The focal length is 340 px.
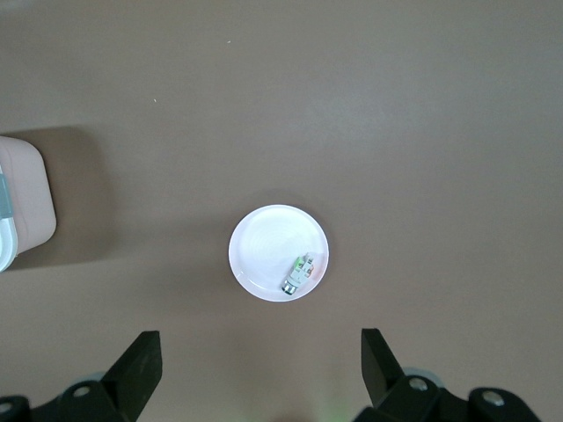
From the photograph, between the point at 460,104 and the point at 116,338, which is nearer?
the point at 460,104

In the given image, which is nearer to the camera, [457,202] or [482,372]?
[457,202]

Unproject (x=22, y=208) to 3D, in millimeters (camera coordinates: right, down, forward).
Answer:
(-413, -6, 533)

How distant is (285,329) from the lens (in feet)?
2.184

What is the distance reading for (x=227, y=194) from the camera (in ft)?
2.061

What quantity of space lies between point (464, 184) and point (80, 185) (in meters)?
0.709

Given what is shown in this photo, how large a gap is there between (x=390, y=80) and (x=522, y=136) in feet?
0.843

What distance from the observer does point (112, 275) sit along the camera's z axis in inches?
25.87

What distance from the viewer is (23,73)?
60.3 cm

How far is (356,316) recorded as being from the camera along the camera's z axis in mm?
658

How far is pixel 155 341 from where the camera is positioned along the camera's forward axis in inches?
5.84

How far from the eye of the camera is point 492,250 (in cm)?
63.2

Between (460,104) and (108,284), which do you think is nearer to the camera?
(460,104)

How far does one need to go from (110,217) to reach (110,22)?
34.6 centimetres

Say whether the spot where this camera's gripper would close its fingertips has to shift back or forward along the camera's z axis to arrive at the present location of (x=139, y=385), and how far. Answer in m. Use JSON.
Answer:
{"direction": "back", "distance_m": 0.036}

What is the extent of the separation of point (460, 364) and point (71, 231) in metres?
0.801

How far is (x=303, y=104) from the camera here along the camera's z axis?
600 millimetres

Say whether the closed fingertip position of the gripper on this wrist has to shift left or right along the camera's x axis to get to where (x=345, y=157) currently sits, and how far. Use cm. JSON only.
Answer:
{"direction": "right", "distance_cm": 12.1}

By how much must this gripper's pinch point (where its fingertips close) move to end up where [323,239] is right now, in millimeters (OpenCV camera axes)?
(83, -10, 461)

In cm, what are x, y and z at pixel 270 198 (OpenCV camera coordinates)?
(-2.4, -2.6, 62.7)

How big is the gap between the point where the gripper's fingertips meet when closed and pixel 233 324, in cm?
53.6

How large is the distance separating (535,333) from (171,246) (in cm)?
72.3

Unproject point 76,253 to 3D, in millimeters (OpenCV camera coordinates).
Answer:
(-401, 80, 652)

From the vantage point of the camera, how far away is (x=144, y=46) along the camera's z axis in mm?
591

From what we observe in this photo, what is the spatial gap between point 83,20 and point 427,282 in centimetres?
78.2
